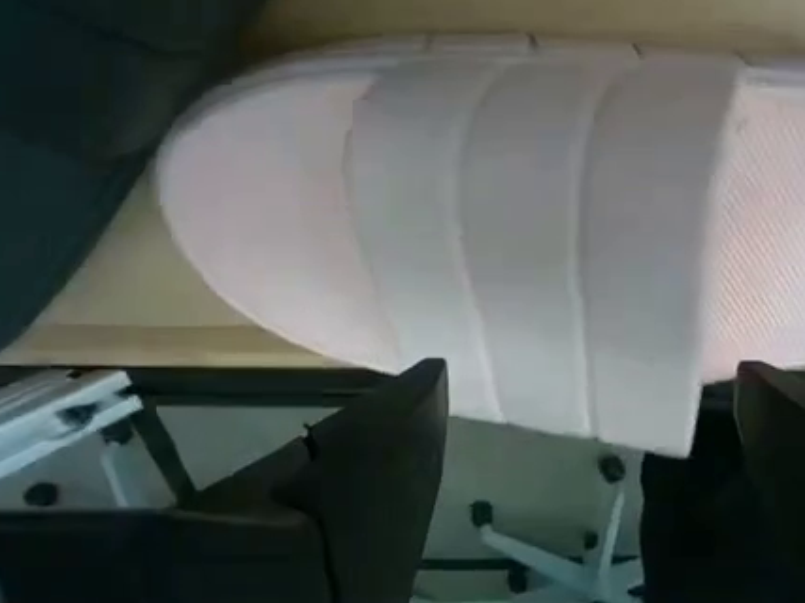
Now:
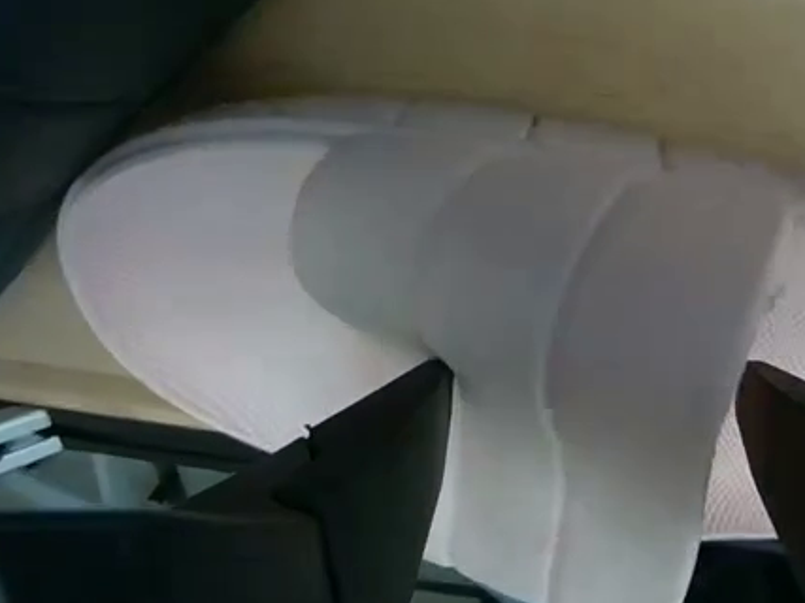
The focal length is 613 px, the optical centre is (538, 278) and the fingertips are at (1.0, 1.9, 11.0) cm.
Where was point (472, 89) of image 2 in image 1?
[474, 23]
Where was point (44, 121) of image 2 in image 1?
[147, 61]
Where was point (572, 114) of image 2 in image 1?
[556, 31]
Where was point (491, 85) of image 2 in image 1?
[489, 17]
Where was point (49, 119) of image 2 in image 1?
[152, 59]
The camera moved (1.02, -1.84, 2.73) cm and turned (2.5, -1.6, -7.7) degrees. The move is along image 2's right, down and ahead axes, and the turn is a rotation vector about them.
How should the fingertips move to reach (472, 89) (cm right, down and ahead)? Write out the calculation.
Same point in image 1: (474, 23)
Lens distortion: small
Corrected for the turn = (474, 23) rotated by (-2.5, 1.6, 7.7) degrees = (524, 49)
Parallax in x = 524 − 472 = 52 px
Pixels from centre = 524 − 538 = -14 px
Depth = (focal length × move right − pixels from centre × move ahead) / parallax = (613 × 1.02 − (-14) × 2.73) / 52 = (625.26 − (-38.22)) / 52 = 663.48 / 52 = 12.8 cm
Right of the camera = (x − centre x) × depth / focal length = (472 − 538) × 12.8 / 613 = -1.4 cm
Down from the camera = (y − centre y) × depth / focal length = (89 − 278) × 12.8 / 613 = -3.9 cm
Offset = (right, down, depth) − fingertips = (-1.4, -3.9, 12.8) − (1.0, 1.9, 11.0) = (-2.4, -5.8, 1.8) cm
Is that point where the fingertips would close? no
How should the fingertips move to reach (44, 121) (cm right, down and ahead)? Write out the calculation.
Same point in image 1: (147, 61)
Lens distortion: small
Corrected for the turn = (147, 61) rotated by (-2.5, 1.6, 7.7) degrees = (206, 46)
Parallax in x = 206 − 44 = 162 px
Pixels from centre = 206 − 538 = -332 px
Depth = (focal length × move right − pixels from centre × move ahead) / parallax = (613 × 1.02 − (-332) × 2.73) / 162 = (625.26 − (-906.36)) / 162 = 1531.62 / 162 = 9.5 cm
Right of the camera = (x − centre x) × depth / focal length = (44 − 538) × 9.5 / 613 = -7.7 cm
Down from the camera = (y − centre y) × depth / focal length = (121 − 278) × 9.5 / 613 = -2.4 cm
Offset = (right, down, depth) − fingertips = (-7.7, -2.4, 9.5) − (1.0, 1.9, 11.0) = (-8.7, -4.3, -1.5) cm
Is that point where the fingertips would close? no
